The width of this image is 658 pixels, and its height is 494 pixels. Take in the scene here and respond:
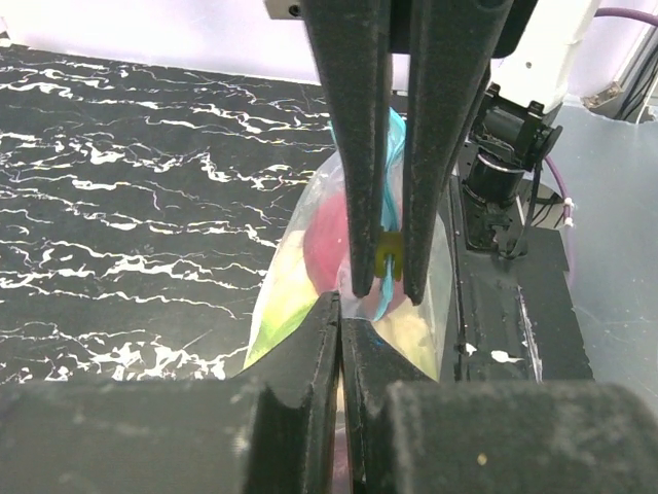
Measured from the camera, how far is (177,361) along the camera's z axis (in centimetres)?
39.2

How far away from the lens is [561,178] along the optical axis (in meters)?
0.575

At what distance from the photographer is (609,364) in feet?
1.342

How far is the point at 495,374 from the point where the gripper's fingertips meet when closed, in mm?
309

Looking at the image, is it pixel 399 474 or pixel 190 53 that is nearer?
pixel 399 474

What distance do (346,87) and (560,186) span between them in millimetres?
565

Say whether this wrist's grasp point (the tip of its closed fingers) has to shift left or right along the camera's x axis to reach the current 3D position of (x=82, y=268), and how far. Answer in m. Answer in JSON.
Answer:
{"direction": "left", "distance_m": 0.251}

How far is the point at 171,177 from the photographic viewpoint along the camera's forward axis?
55.1 cm

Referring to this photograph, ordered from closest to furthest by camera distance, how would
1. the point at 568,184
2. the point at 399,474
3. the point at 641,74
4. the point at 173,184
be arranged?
the point at 399,474
the point at 173,184
the point at 568,184
the point at 641,74

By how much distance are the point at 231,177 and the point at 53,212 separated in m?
0.199

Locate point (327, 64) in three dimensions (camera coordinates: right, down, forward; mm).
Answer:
(0, -37, 90)

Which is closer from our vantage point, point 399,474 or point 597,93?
point 399,474

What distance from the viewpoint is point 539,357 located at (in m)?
0.410

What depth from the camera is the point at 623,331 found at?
435 millimetres

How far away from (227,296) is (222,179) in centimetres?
17.6

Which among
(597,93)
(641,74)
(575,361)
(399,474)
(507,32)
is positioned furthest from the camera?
(597,93)

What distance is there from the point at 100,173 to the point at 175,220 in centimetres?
12.9

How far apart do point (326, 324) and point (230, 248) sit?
384mm

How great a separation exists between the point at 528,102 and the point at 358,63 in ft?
1.309

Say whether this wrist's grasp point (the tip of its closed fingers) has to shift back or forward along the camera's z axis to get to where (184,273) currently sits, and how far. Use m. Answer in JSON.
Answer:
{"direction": "forward", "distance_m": 0.307}

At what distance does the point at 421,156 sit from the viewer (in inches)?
3.81

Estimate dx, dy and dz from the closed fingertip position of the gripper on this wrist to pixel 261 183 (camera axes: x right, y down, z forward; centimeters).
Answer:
(-8.6, -9.7, 40.3)

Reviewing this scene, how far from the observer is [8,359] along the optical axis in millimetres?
386

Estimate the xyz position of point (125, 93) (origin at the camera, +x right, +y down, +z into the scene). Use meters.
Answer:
(-0.300, -0.227, 0.667)

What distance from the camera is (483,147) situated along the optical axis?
1.564 ft

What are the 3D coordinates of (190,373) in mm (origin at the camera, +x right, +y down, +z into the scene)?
(-119, 109, 386)
